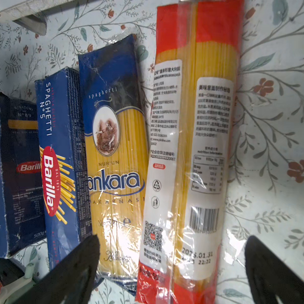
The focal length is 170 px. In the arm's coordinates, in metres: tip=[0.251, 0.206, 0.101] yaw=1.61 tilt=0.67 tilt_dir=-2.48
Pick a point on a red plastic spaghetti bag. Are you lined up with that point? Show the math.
Red plastic spaghetti bag: at (190, 157)
Spot straight below the gripper: (198, 214)
Error right in the picture ≈ -0.007 m
Error up in the picture ≈ 0.046 m
Picture right, in the arm's axes = (cos(yaw), sin(yaw)) = (cos(1.61), sin(1.61)) = (-0.039, 0.999)
Picture up, in the arm's axes = (-sin(yaw), cos(yaw)) = (-0.999, -0.039)
Move = error right × picture right + error up × picture up = -0.007 × (-0.039, 0.999) + 0.046 × (-0.999, -0.039) = (-0.046, -0.009) m
New position = tip + move = (0.251, 0.206) + (-0.046, -0.009) = (0.205, 0.197) m
Length of the move = √((-0.046)² + (-0.009)²) = 0.047 m
Lined up (within 0.02 m)? 0.047 ≥ 0.02, so no
